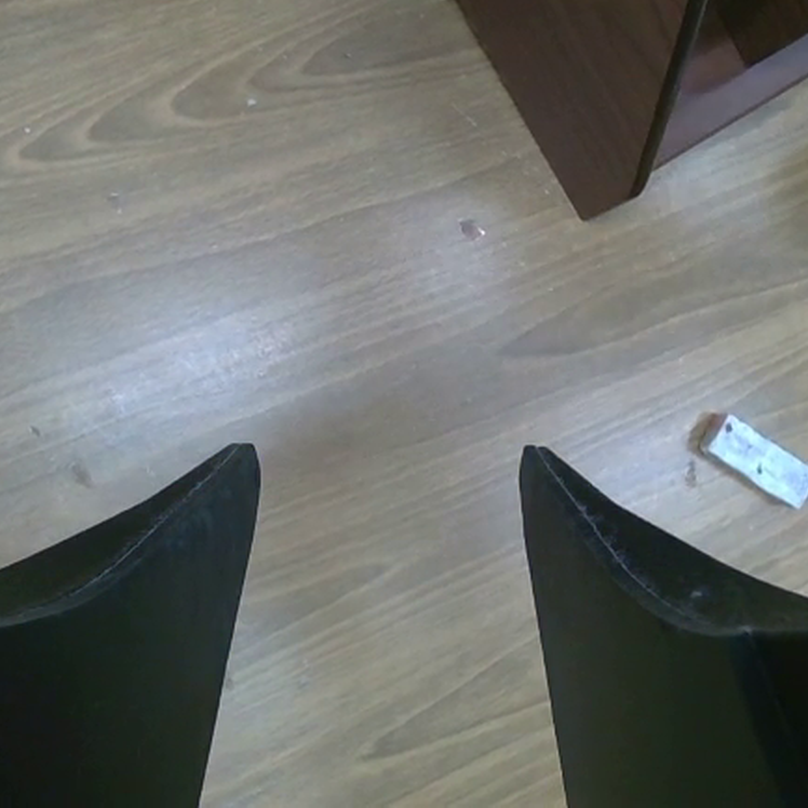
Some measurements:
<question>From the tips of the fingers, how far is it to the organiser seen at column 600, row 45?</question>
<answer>18.3 cm</answer>
